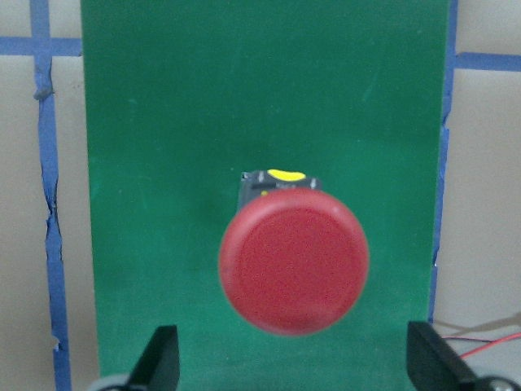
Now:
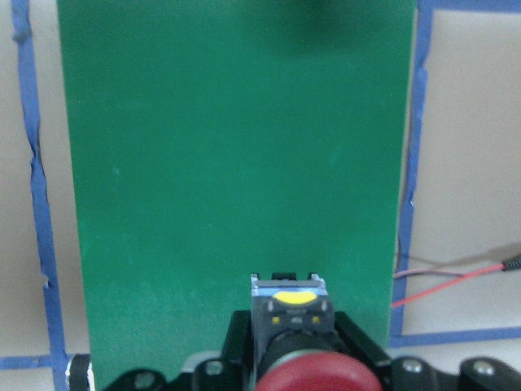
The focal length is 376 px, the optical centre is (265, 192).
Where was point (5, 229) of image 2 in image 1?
[16, 289]
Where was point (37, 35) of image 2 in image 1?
[58, 92]
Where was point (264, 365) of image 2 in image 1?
on the gripper
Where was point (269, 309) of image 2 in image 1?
moved
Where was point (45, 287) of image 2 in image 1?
[55, 350]
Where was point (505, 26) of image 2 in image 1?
out of view
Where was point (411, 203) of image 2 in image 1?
[435, 264]
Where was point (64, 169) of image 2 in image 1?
[81, 229]
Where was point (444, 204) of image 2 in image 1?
[470, 266]
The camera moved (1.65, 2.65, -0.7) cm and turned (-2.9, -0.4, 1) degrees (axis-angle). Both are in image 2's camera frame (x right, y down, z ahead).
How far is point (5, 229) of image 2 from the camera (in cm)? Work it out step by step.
Match in image 1: (16, 289)
Lens distortion: small
Without the rotation = (16, 289) rotated by (2.9, 0.4, -1) degrees = (24, 273)
Disparity in y = 273 - 229 = 44 px
Pixels from centre = 273 - 192 = 81 px
Depth = (focal length × move down - pixels from centre × move ahead) / disparity = (376 × 2.65 - 81 × (-0.7)) / 44 = (996.4 - (-56.7)) / 44 = 1053.1 / 44 = 23.9 cm
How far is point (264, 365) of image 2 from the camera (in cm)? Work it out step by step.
Match in image 1: it moves with the camera, so can't triangulate
Estimated depth ≈ 11.4 cm
